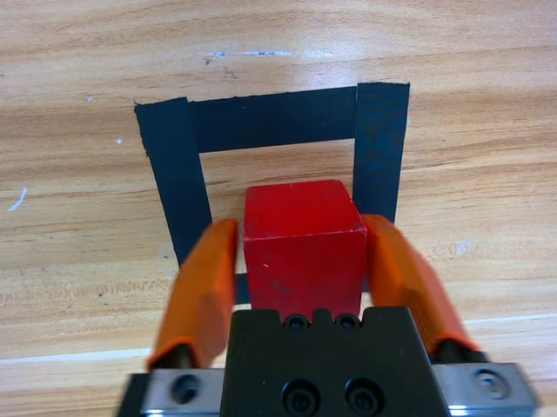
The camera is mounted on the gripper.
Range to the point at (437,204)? 0.152 metres.
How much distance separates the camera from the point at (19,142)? 0.131 metres.
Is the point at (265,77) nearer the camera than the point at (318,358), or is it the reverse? The point at (318,358).
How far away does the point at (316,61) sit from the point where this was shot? 0.121 metres.
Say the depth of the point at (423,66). 0.123 metres.
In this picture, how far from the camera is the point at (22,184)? 0.139 metres.
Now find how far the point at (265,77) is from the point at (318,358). 0.096 metres.
